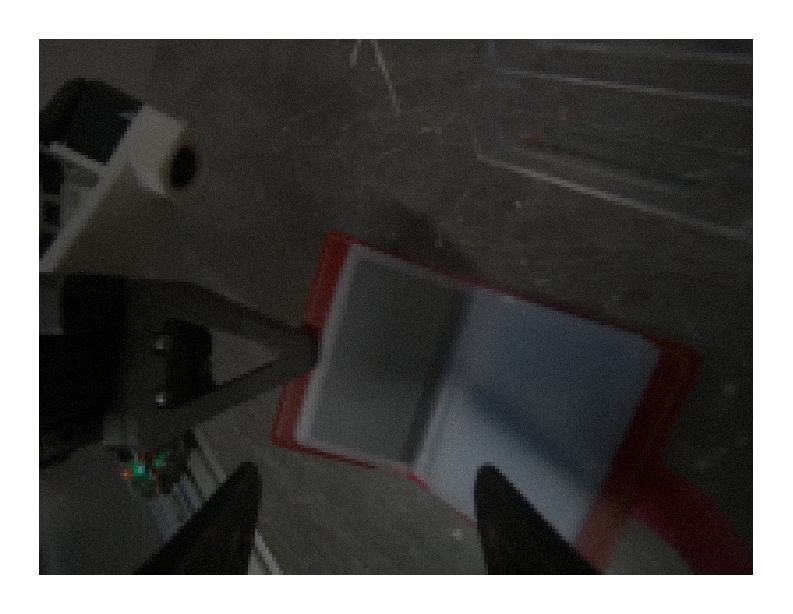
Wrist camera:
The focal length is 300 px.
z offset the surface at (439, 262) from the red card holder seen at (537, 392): 33 millimeters
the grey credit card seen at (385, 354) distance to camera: 144 millimeters
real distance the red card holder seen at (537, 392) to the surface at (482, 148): 112 millimeters
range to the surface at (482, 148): 156 millimeters
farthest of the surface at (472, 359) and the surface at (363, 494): the surface at (363, 494)
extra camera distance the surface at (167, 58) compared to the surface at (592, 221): 199 millimeters
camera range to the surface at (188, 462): 278 millimeters
